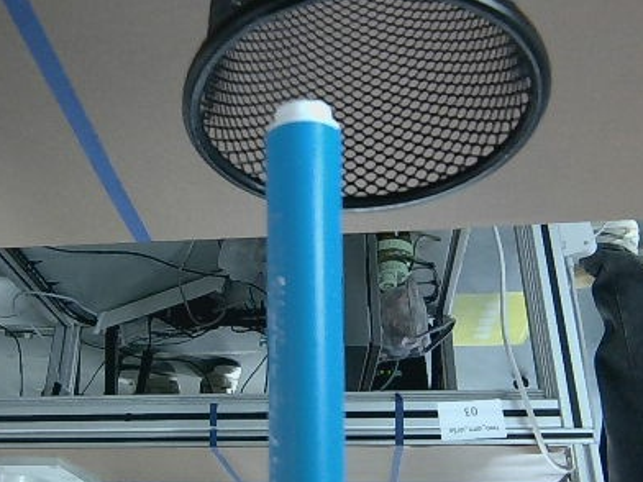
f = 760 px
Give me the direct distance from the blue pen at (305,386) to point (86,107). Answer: Approximately 24 centimetres.
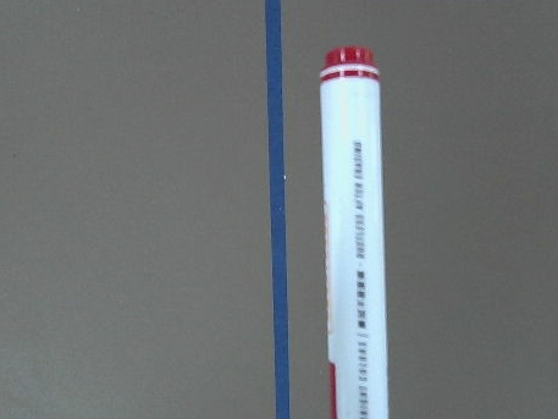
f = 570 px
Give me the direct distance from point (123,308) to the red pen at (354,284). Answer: Approximately 30 centimetres.
